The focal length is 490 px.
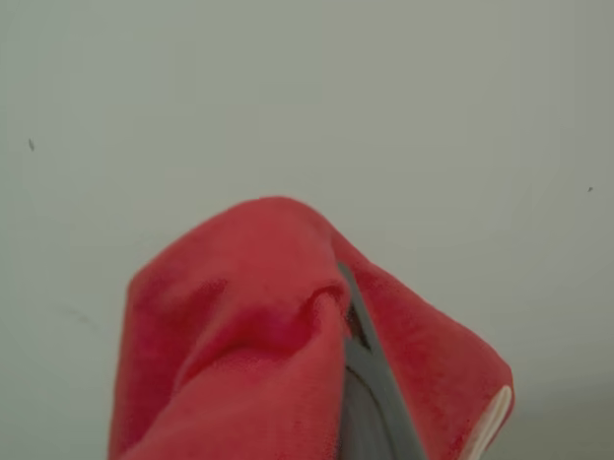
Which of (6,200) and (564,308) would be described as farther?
(564,308)

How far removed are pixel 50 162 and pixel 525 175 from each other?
1.424ft

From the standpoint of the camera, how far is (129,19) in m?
0.391

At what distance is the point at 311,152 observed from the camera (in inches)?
17.47

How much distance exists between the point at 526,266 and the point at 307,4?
0.337 meters

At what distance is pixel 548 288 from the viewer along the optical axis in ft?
1.693

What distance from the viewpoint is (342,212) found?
0.467 m

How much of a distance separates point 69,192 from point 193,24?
6.92 inches

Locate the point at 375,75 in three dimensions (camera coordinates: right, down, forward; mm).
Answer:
(60, -136, 430)

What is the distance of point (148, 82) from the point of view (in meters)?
0.406

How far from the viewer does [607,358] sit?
55.2cm

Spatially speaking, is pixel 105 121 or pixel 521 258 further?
pixel 521 258

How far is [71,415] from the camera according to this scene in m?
0.480

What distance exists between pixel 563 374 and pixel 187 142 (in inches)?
19.15

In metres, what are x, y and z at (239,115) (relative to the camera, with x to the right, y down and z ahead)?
(-0.058, -0.099, 0.426)

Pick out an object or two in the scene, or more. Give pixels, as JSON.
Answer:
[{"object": "red clothing", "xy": [233, 364]}]

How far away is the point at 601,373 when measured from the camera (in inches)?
21.89
